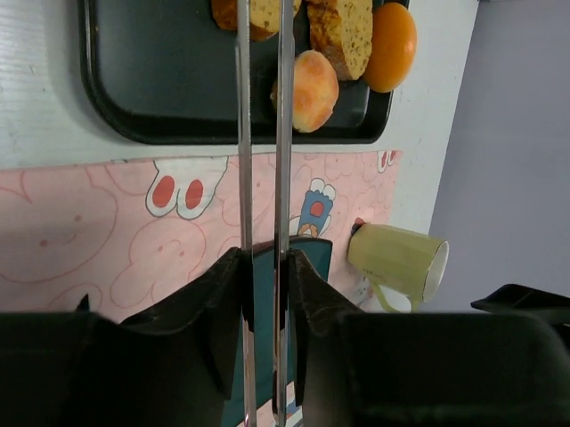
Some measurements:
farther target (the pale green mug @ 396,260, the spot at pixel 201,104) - the pale green mug @ 396,260
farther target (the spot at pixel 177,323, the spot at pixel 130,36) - the spot at pixel 130,36
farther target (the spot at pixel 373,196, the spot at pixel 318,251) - the spot at pixel 373,196
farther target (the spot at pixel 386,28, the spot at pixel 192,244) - the spot at pixel 386,28
